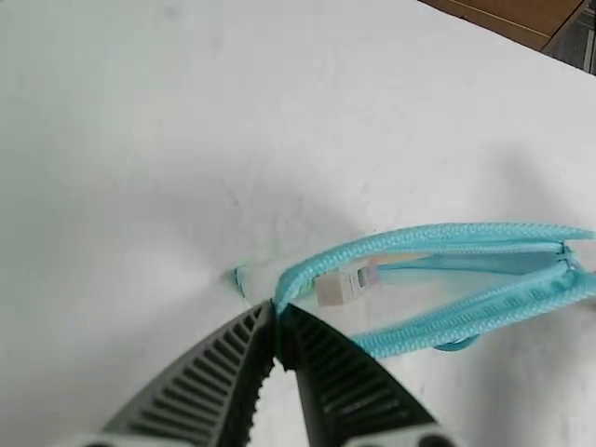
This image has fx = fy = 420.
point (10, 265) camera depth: 31.2 cm
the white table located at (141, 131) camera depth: 36.9 cm
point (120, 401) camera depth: 28.7 cm
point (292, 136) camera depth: 38.6 cm
